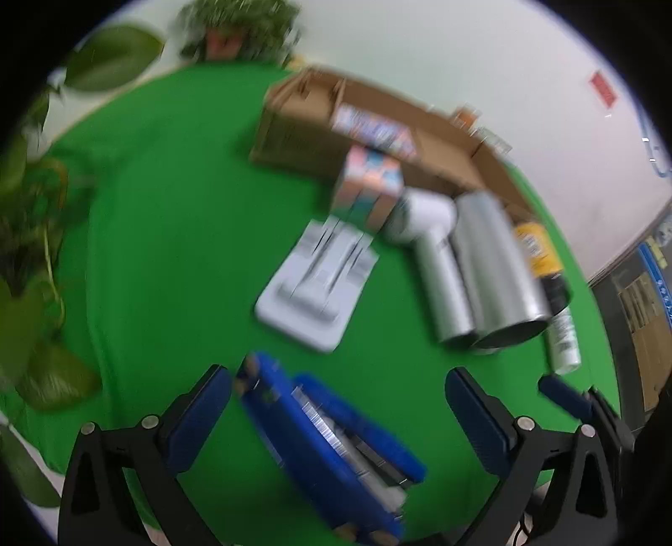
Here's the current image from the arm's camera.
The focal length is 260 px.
<question>Can you estimate how wide the white phone stand actually is (m)?</question>
<answer>0.066</answer>
<question>Which one's further back, the pastel cube or the colourful booklet?</question>
<answer>colourful booklet</answer>
<question>Nearer to camera: the blue stapler, or the open cardboard box?</question>
<answer>blue stapler</answer>
<question>Identify the one closer to the camera: the silver cylinder or the yellow can.</question>
<answer>silver cylinder</answer>
